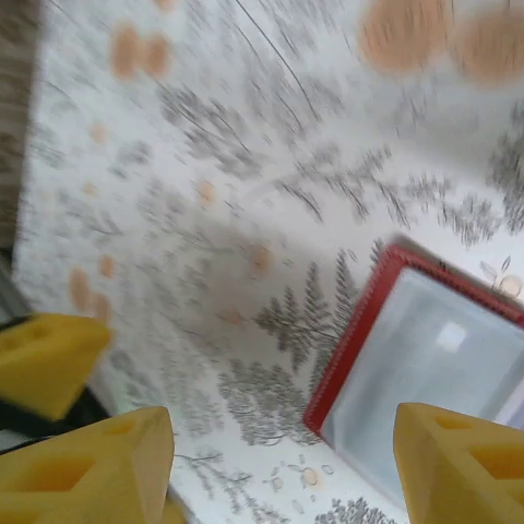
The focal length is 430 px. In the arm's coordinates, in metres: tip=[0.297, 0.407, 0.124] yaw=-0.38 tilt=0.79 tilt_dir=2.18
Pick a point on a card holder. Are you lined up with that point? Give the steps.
Card holder: at (439, 360)
Spot straight below the gripper: (448, 339)
Error right in the picture ~ -0.004 m
Error up in the picture ~ -0.009 m
Picture right, in the arm's axes = (cos(yaw), sin(yaw)) = (cos(-0.38), sin(-0.38)) = (0.929, -0.371)
Picture up, in the arm's axes = (-sin(yaw), cos(yaw)) = (0.371, 0.929)
Move = error right * picture right + error up * picture up = -0.004 * (0.929, -0.371) + (-0.009) * (0.371, 0.929) = (-0.007, -0.007) m
Goal = tip + move = (0.297, 0.407) + (-0.007, -0.007) = (0.290, 0.400) m
Length of the move = sqrt((-0.007)**2 + (-0.007)**2) = 0.010 m
Lined up (within 0.02 m)? 0.010 < 0.02, so yes
